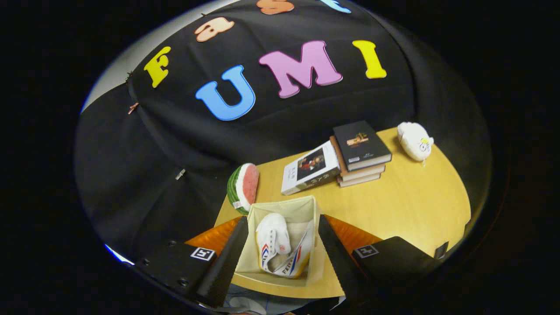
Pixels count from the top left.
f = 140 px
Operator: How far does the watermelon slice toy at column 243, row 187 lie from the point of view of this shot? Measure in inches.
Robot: The camera is 23.5 inches from the watermelon slice toy at column 243, row 187.
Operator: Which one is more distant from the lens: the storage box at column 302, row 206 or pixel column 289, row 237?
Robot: Pixel column 289, row 237, I'd say.
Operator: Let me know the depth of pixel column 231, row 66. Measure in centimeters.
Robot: 54.9 centimeters or so.
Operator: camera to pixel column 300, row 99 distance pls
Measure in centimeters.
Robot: Roughly 69.1 centimeters from the viewpoint.
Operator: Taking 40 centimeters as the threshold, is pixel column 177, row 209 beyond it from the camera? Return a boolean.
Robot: true
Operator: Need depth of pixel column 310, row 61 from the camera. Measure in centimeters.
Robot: That's 53.4 centimeters.
